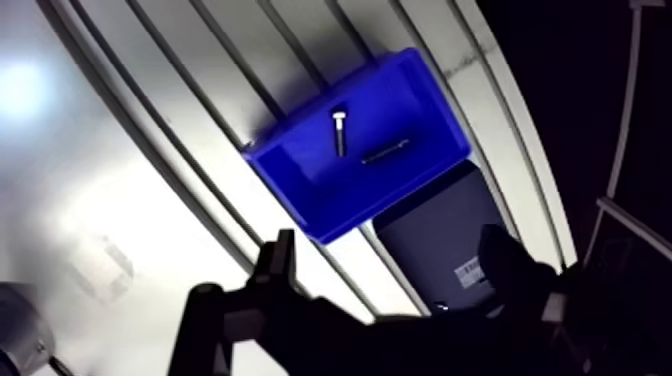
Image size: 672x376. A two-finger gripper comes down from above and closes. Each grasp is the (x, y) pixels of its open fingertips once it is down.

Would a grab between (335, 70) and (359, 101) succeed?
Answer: Yes

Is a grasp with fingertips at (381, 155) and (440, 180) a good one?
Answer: Yes

